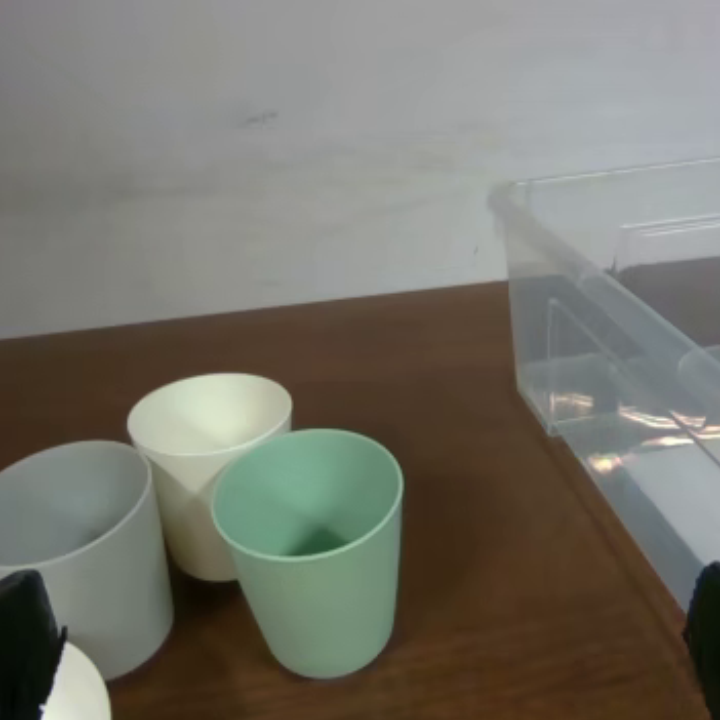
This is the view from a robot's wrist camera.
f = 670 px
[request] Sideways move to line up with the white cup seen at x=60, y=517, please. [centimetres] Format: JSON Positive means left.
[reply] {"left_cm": 14.6}
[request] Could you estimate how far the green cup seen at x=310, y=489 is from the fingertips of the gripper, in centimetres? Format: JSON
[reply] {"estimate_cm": 21.3}
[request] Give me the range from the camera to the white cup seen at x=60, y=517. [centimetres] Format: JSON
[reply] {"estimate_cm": 30.5}
